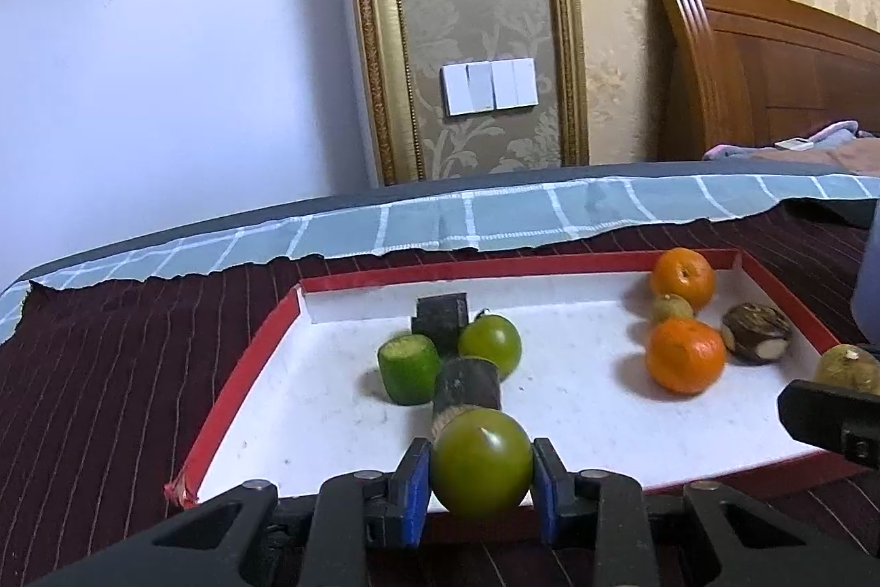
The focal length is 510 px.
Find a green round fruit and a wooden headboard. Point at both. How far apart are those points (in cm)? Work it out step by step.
Green round fruit: pixel (479, 466), depth ≈ 13.3 cm
Wooden headboard: pixel (758, 68), depth ≈ 96.6 cm
Difference in the image plane ≈ 93.4 cm
Depth difference = 96.6 - 13.3 = 83.3 cm
Distance = √(difference in the image plane² + depth difference²) = √(93.4² + 83.3²) = 125.1 cm
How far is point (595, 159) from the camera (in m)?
1.031
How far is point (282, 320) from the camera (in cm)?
30.3
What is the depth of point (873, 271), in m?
0.273
